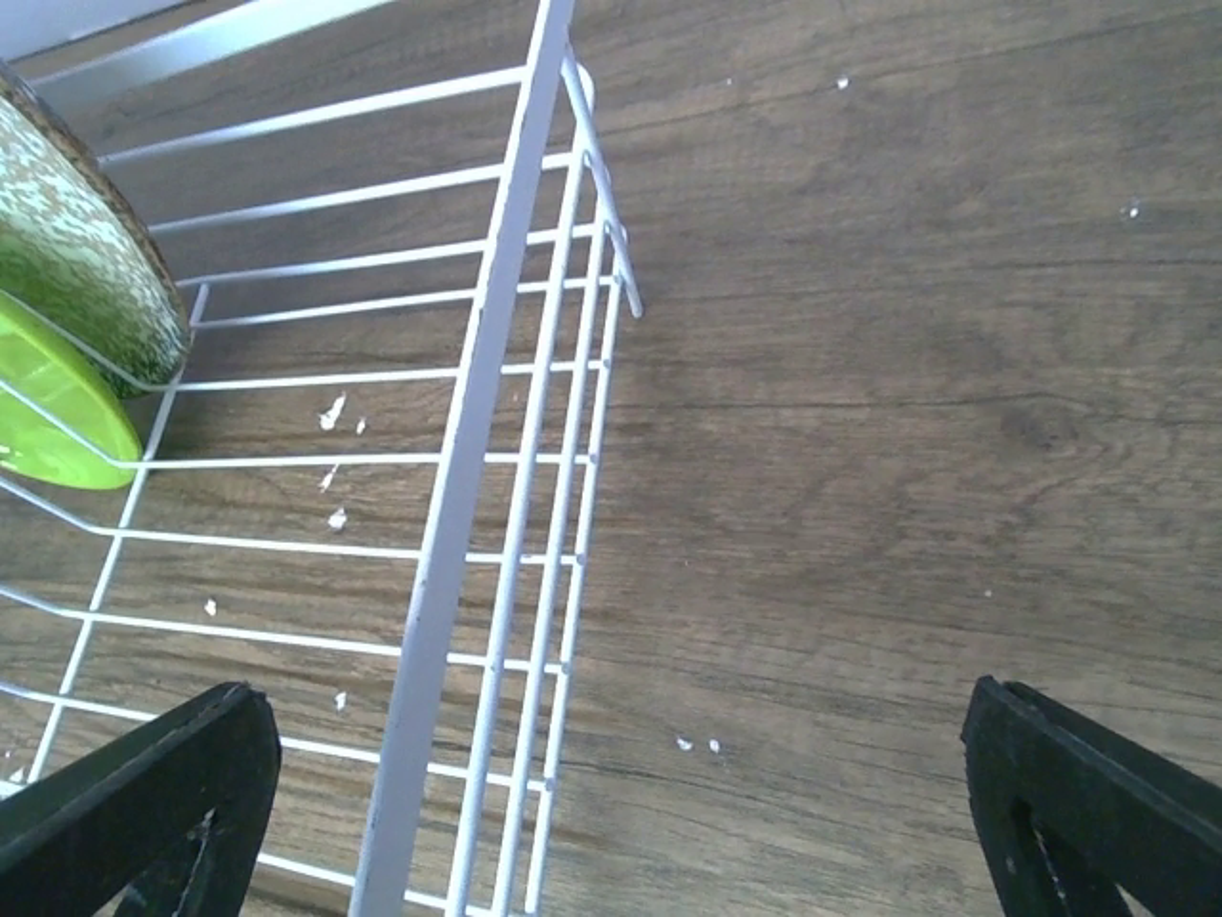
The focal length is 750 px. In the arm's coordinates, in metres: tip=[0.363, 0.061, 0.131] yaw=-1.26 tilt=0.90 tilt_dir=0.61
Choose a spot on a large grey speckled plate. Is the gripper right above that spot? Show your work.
Large grey speckled plate: pixel (83, 262)
Spot straight below the gripper: (771, 757)
Offset right in the image ≈ -0.204 m
Offset up in the image ≈ 0.151 m
Image right, in the arm's axes = (cos(yaw), sin(yaw)) = (cos(-1.26), sin(-1.26)) = (0.306, -0.952)
Image up, in the arm's axes = (-sin(yaw), cos(yaw)) = (0.952, 0.306)
Move = offset right × image right + offset up × image up = -0.204 × (0.306, -0.952) + 0.151 × (0.952, 0.306) = (0.081, 0.240) m
New position = tip + move = (0.363, 0.061) + (0.081, 0.240) = (0.444, 0.301) m
Length of the move = √(0.081² + 0.240²) = 0.253 m
Lined up (within 0.02 m)? 0.253 ≥ 0.02, so no
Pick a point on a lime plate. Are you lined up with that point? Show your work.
Lime plate: pixel (44, 367)
Spot straight below the gripper: (771, 757)
Offset right in the image ≈ -0.215 m
Offset up in the image ≈ 0.115 m
Image right, in the arm's axes = (cos(yaw), sin(yaw)) = (cos(-1.26), sin(-1.26)) = (0.306, -0.952)
Image up, in the arm's axes = (-sin(yaw), cos(yaw)) = (0.952, 0.306)
Move = offset right × image right + offset up × image up = -0.215 × (0.306, -0.952) + 0.115 × (0.952, 0.306) = (0.044, 0.240) m
New position = tip + move = (0.363, 0.061) + (0.044, 0.240) = (0.407, 0.301) m
Length of the move = √(0.044² + 0.240²) = 0.244 m
Lined up (within 0.02 m)? 0.244 ≥ 0.02, so no
